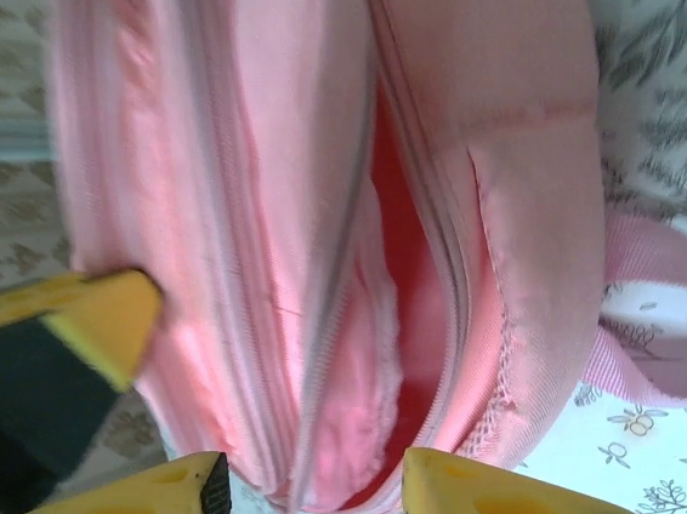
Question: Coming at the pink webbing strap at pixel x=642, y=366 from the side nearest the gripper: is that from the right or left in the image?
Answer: left

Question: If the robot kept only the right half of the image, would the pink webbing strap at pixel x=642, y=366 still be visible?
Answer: yes

